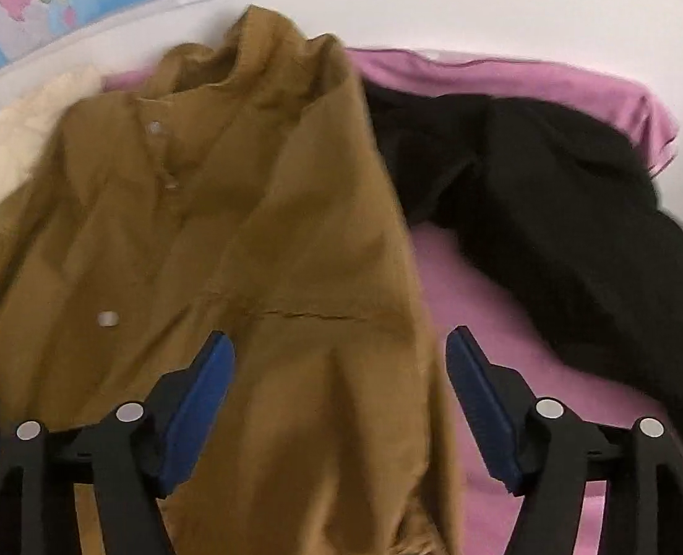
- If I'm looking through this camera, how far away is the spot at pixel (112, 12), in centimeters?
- ~27.8 cm
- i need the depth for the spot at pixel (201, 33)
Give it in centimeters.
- ~29.1 cm
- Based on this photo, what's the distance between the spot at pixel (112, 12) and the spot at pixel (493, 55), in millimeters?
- ~393 mm
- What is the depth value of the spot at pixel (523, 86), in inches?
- ~9.0 in
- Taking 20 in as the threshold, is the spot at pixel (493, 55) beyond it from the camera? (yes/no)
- No
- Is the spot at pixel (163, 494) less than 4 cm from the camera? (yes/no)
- No
